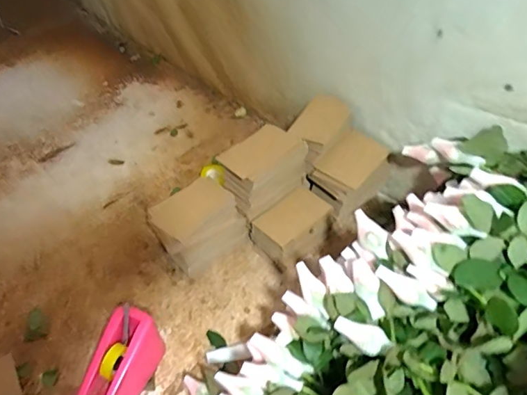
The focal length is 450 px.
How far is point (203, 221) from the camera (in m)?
0.79
